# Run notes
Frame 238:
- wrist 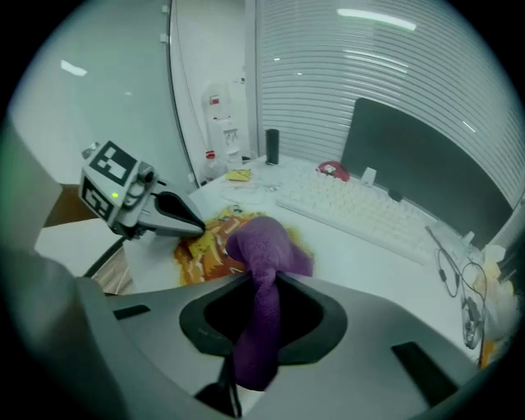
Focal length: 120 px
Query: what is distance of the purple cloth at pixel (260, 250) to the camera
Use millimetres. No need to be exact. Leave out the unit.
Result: 111
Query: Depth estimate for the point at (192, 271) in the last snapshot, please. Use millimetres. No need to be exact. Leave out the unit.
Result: 161
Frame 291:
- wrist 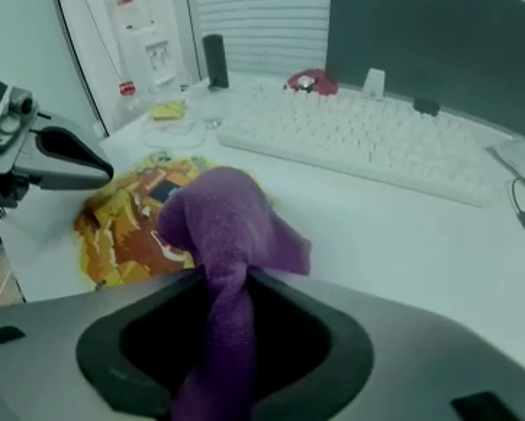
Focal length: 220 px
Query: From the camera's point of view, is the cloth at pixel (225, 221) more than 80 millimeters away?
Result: yep
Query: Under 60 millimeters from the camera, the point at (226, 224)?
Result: nope
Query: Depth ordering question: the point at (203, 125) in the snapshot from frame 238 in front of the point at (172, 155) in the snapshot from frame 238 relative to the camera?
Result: nope
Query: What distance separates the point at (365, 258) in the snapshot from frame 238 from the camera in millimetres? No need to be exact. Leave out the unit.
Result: 168
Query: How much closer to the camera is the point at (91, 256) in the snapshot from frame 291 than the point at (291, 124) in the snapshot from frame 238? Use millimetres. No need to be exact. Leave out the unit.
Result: 240
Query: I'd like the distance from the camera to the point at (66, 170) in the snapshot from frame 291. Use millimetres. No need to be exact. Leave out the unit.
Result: 164
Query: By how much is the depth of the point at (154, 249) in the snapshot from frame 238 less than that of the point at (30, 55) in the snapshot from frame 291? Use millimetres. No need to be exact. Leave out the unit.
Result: 351
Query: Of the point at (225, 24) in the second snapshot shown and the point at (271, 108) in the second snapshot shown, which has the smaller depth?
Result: point at (271, 108) in the second snapshot shown
